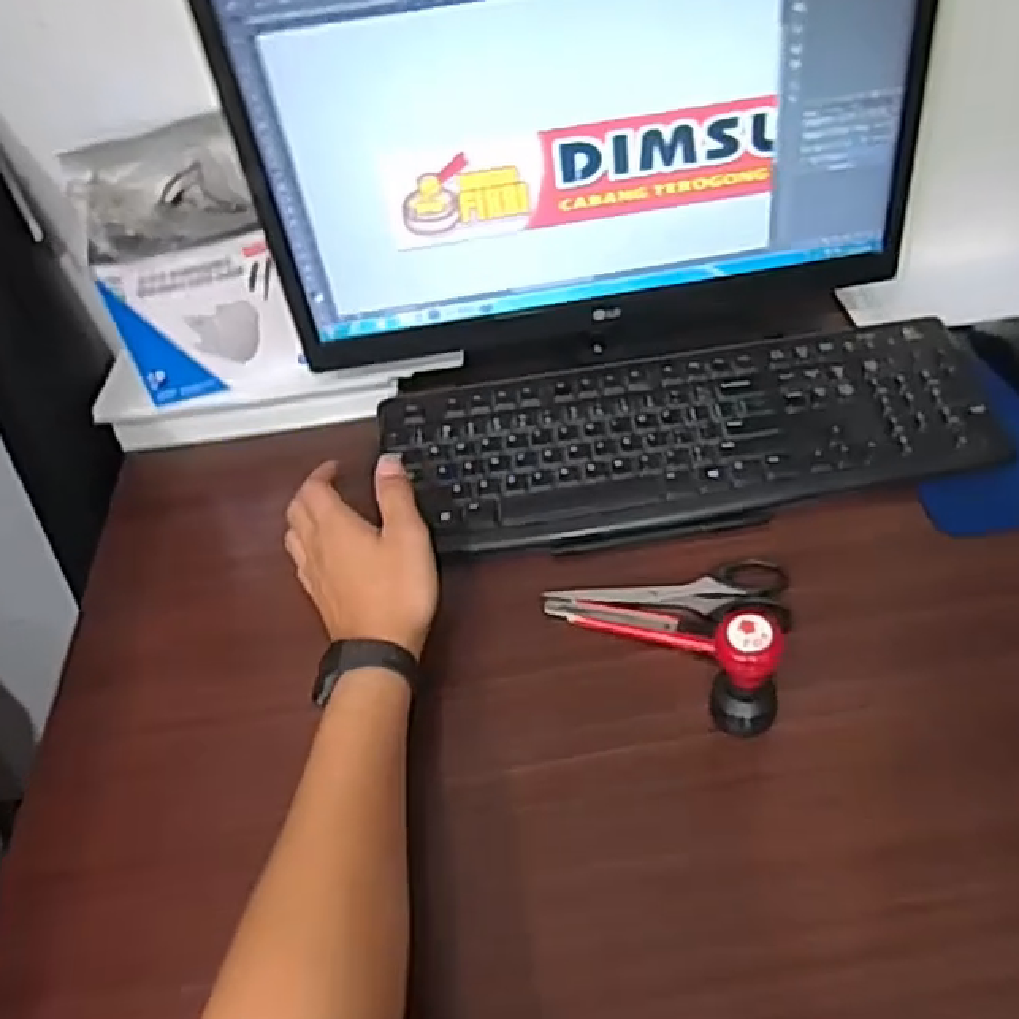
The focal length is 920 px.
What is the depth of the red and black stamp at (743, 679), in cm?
49.8
